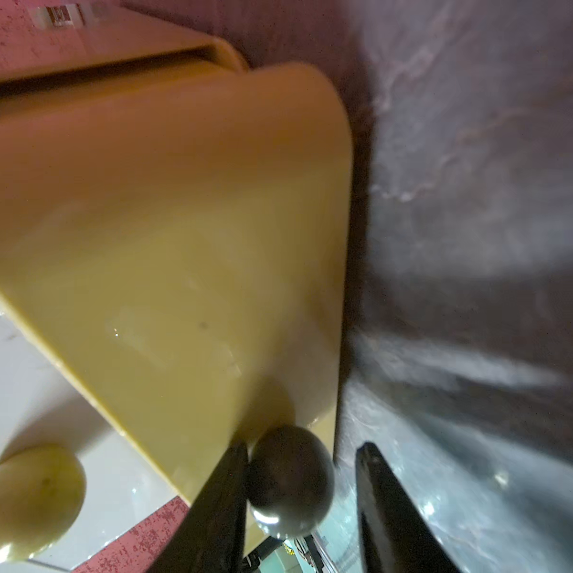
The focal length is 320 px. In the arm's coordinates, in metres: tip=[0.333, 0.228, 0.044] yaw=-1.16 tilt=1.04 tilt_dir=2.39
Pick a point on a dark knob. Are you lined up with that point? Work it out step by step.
Dark knob: pixel (288, 482)
Spot straight below the gripper: (299, 463)
Gap right in the image ≈ 0.003 m
Gap up in the image ≈ 0.007 m (measured in the arm's xy plane; from this camera angle, the point appears below the landing spot)
Image right, in the arm's axes = (cos(yaw), sin(yaw)) = (cos(-1.16), sin(-1.16)) = (0.399, -0.917)
Image up, in the arm's axes = (-sin(yaw), cos(yaw)) = (0.917, 0.399)
Move = gap right · image right + gap up · image up = 0.003 · (0.399, -0.917) + 0.007 · (0.917, 0.399) = (0.008, 0.000) m
Target = tip + move = (0.333, 0.228) + (0.008, 0.000) = (0.341, 0.228) m
Distance to move = √(0.008² + 0.000²) = 0.008 m
Lined up (within 0.02 m)? 0.008 < 0.02, so yes
